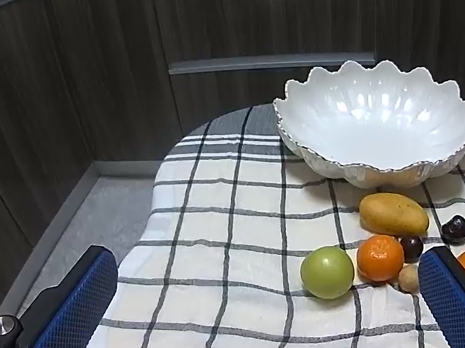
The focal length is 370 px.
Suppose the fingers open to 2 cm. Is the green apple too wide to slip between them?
Yes.
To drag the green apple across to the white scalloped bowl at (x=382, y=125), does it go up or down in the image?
Up.
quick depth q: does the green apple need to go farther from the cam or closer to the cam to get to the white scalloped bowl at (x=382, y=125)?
Farther.
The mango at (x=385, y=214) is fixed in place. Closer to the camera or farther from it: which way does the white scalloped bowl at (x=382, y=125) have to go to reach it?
Closer.
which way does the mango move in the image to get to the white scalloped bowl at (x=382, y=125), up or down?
Up.
